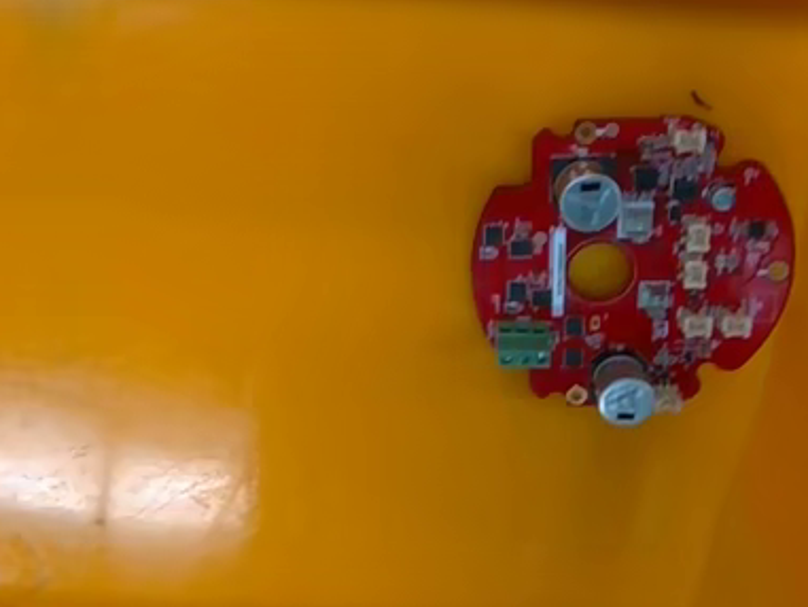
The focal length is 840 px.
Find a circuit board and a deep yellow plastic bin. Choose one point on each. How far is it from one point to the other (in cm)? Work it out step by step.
Circuit board: pixel (705, 259), depth ≈ 23.8 cm
Deep yellow plastic bin: pixel (185, 47), depth ≈ 23.0 cm
Difference in the image plane ≈ 15.8 cm
Depth difference = 23.8 − 23.0 = 0.8 cm
Distance = √(difference in the image plane² + depth difference²) = √(15.8² + 0.8²) = 15.8 cm
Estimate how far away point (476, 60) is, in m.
0.23
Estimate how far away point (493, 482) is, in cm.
28.2
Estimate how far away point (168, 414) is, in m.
0.27
